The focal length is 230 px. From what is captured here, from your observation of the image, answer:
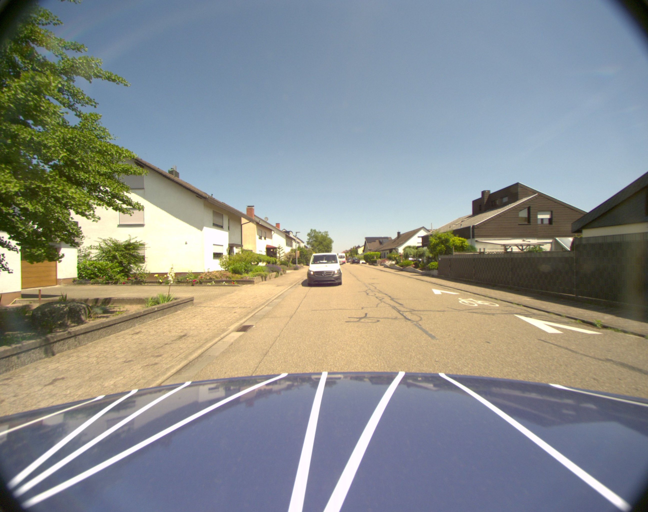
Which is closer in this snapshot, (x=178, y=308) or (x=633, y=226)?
(x=178, y=308)

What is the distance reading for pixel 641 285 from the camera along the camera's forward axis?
557 centimetres

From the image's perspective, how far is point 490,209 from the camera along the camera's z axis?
22.8 metres

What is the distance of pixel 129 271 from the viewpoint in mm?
15105

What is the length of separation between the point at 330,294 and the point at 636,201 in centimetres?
1515

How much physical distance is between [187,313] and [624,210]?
19.7m

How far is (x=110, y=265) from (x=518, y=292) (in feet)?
70.1

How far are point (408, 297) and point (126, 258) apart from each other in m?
17.6

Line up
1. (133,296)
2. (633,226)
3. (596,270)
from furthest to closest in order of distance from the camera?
1. (633,226)
2. (133,296)
3. (596,270)

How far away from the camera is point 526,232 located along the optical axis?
19.4 m

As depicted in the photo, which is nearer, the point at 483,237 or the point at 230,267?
the point at 230,267

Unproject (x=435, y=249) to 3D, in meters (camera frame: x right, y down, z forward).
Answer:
(8.30, -0.65, 17.13)

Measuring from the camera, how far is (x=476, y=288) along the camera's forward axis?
400 inches

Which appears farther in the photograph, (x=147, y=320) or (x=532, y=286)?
(x=532, y=286)

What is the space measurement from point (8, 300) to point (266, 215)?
142 ft

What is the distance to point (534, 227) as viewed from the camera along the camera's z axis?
19465 mm

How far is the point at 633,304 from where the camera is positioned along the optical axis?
5.73 meters

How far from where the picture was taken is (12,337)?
4859 millimetres

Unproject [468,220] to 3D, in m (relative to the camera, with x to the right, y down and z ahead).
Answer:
(14.62, -3.86, 23.16)

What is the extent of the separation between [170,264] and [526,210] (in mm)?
29650

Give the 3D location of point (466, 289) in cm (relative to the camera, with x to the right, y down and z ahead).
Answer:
(620, 136, 997)

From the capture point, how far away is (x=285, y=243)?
4738 centimetres

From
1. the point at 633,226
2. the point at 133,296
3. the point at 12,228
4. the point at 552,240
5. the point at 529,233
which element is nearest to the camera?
the point at 12,228
